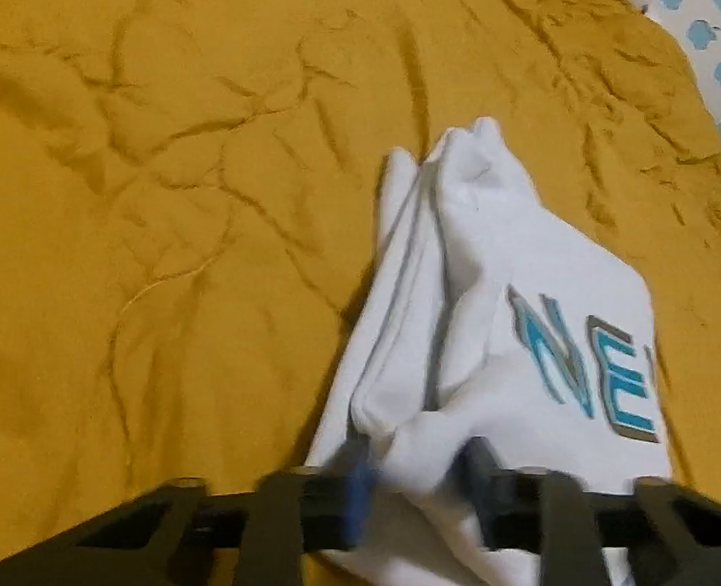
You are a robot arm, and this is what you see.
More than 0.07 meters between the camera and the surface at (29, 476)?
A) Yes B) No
A) Yes
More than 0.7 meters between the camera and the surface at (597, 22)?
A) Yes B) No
A) Yes
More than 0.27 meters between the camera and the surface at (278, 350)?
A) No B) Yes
A) No
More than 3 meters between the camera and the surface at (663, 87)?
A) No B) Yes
A) No
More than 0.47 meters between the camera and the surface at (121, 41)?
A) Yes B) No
B) No
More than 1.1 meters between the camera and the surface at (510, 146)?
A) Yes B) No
B) No
